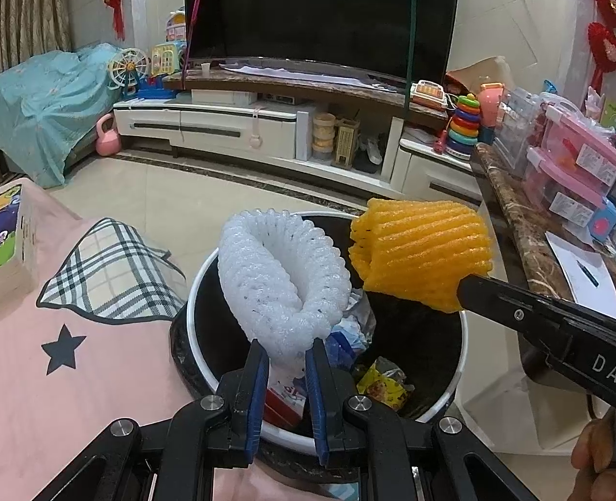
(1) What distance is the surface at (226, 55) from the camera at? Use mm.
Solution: 1159 millimetres.
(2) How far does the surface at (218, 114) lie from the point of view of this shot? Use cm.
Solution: 117.5 centimetres.
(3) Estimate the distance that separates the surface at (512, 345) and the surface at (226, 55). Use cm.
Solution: 150.2 centimetres.
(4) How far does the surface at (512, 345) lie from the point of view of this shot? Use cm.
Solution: 40.8 centimetres.
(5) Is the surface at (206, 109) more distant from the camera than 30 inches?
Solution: Yes.
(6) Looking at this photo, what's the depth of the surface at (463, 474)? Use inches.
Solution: 1.8 inches.
